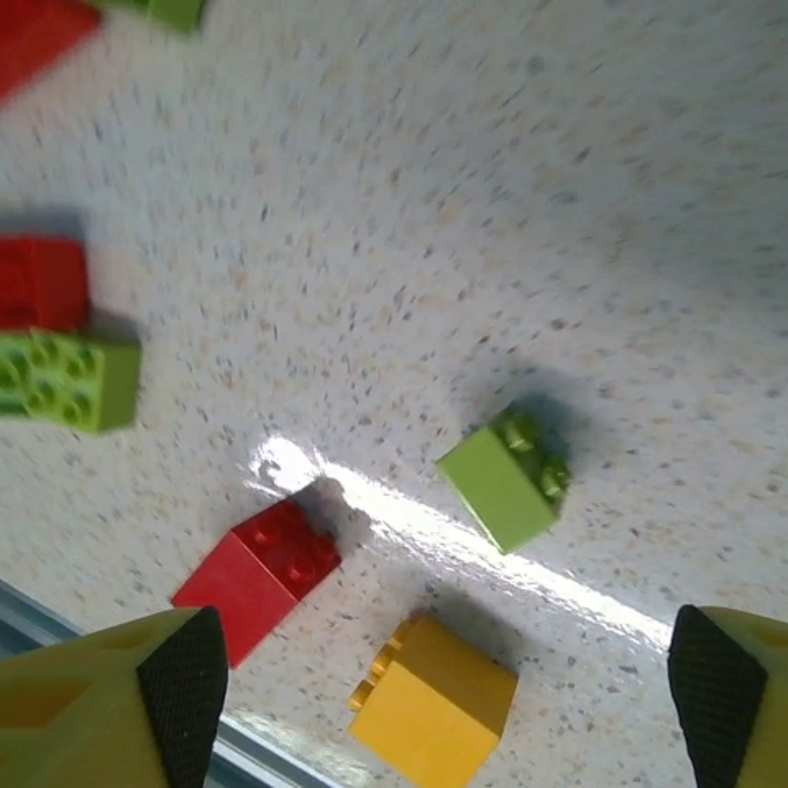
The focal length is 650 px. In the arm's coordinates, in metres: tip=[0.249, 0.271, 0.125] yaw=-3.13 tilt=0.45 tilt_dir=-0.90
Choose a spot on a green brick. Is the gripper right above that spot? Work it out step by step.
Green brick: at (82, 378)
Spot straight below the gripper: (531, 498)
Error right in the image ≈ -0.155 m
Error up in the image ≈ 0.030 m
Image right, in the arm's axes = (cos(yaw), sin(yaw)) = (cos(-3.13), sin(-3.13)) = (-1.000, -0.012)
Image up, in the arm's axes = (-sin(yaw), cos(yaw)) = (0.012, -1.000)
Move = error right * image right + error up * image up = -0.155 * (-1.000, -0.012) + 0.030 * (0.012, -1.000) = (0.155, -0.028) m
Target = tip + move = (0.249, 0.271) + (0.155, -0.028) = (0.404, 0.243) m
Distance to move = sqrt(0.155^2 + (-0.028)^2) = 0.158 m
Lined up (within 0.02 m)? 0.158 >= 0.02, so no
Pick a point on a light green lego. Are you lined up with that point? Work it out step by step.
Light green lego: at (513, 485)
Spot straight below the gripper: (531, 498)
Error right in the image ≈ -0.005 m
Error up in the image ≈ 0.004 m
Image right, in the arm's axes = (cos(yaw), sin(yaw)) = (cos(-3.13), sin(-3.13)) = (-1.000, -0.012)
Image up, in the arm's axes = (-sin(yaw), cos(yaw)) = (0.012, -1.000)
Move = error right * image right + error up * image up = -0.005 * (-1.000, -0.012) + 0.004 * (0.012, -1.000) = (0.005, -0.004) m
Target = tip + move = (0.249, 0.271) + (0.005, -0.004) = (0.254, 0.267) m
Distance to move = sqrt(0.005^2 + (-0.004)^2) = 0.006 m
Lined up (within 0.02 m)? 0.006 < 0.02, so yes
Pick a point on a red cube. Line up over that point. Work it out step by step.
Red cube: at (273, 558)
Spot straight below the gripper: (531, 498)
Error right in the image ≈ -0.081 m
Error up in the image ≈ -0.026 m
Image right, in the arm's axes = (cos(yaw), sin(yaw)) = (cos(-3.13), sin(-3.13)) = (-1.000, -0.012)
Image up, in the arm's axes = (-sin(yaw), cos(yaw)) = (0.012, -1.000)
Move = error right * image right + error up * image up = -0.081 * (-1.000, -0.012) + (-0.026) * (0.012, -1.000) = (0.081, 0.027) m
Target = tip + move = (0.249, 0.271) + (0.081, 0.027) = (0.330, 0.298) m
Distance to move = sqrt(0.081^2 + 0.027^2) = 0.085 m
Already lined up (within 0.02 m)? 0.085 >= 0.02, so no
